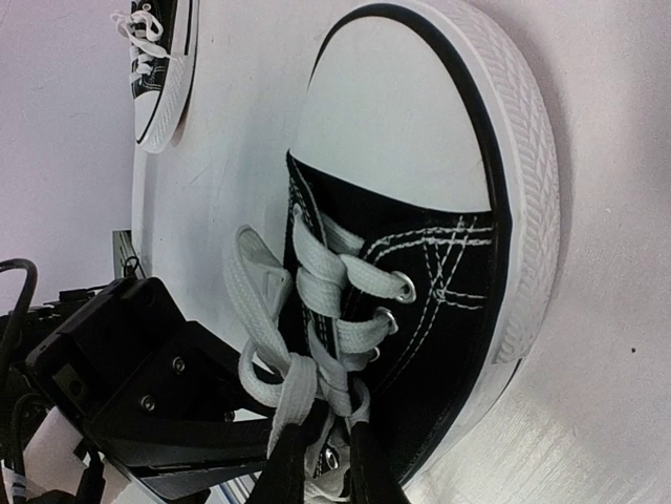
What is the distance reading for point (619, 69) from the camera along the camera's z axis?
6.3cm

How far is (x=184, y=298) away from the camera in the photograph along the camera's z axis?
1.168ft

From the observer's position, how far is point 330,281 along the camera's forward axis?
0.100m

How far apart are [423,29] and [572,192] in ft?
0.184

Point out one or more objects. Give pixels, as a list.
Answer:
- lace strand [295,394]

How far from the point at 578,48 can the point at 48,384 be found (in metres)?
0.206

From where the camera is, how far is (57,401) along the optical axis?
105mm

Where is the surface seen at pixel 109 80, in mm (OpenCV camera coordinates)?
(-359, -283, 474)

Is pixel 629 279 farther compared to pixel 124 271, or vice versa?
pixel 124 271

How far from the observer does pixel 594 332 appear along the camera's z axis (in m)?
0.077

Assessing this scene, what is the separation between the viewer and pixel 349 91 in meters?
0.086

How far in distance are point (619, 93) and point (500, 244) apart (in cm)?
5.4

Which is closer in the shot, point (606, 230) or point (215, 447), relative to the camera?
point (606, 230)

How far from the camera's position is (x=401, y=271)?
8.7cm

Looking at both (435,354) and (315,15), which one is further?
(315,15)

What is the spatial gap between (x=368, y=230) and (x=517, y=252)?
0.121 feet

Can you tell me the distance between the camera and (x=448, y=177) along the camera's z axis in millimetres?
73

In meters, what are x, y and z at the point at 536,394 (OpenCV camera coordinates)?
(0.062, 0.042, 0.090)
